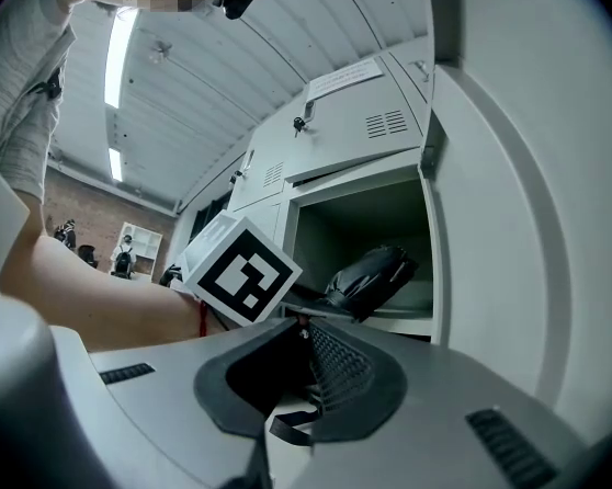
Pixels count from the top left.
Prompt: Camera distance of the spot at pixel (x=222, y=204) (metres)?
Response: ~2.921 m

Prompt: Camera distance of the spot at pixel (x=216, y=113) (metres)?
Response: ~1.437 m

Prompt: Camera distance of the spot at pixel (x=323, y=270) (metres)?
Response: ~0.416 m

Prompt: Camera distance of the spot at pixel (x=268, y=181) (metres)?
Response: ~0.411 m

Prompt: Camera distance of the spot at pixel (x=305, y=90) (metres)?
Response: ~0.409 m

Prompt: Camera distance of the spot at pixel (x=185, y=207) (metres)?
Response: ~3.353 m

